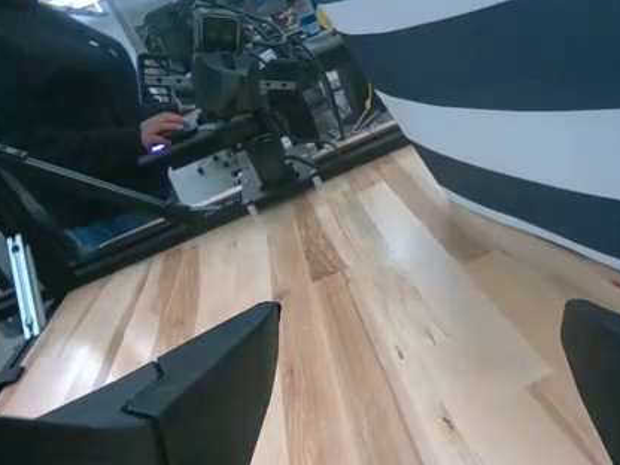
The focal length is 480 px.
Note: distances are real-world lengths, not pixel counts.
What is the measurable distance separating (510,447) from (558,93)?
0.19 meters

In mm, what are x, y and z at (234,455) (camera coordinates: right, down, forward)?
(-12, 38, 84)

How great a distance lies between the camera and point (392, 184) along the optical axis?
0.64 m

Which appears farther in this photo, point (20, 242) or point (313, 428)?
point (20, 242)

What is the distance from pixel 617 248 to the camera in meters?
0.30

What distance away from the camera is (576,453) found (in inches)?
9.10

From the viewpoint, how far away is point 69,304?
28.90 inches

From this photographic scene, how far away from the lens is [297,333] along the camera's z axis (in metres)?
0.43

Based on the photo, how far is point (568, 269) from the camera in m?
0.35

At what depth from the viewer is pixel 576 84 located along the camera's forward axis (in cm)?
22.0

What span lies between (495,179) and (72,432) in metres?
0.37

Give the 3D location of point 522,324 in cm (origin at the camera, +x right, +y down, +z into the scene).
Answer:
(15.0, 6.5, 32.4)

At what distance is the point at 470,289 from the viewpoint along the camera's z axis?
38.1 centimetres

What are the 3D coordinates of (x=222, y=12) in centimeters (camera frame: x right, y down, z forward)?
(-9.9, -25.5, 57.9)

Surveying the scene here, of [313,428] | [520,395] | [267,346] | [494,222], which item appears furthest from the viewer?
[494,222]

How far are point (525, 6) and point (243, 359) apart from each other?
8.18 inches

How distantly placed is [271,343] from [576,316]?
0.06 meters

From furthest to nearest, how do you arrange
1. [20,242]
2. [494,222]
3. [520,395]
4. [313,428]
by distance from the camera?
1. [20,242]
2. [494,222]
3. [313,428]
4. [520,395]

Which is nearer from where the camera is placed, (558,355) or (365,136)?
(558,355)

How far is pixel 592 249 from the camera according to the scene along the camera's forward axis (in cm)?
32.9

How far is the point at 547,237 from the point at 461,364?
13.9 cm

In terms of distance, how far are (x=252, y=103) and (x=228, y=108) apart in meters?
0.03

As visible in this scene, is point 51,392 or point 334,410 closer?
point 334,410
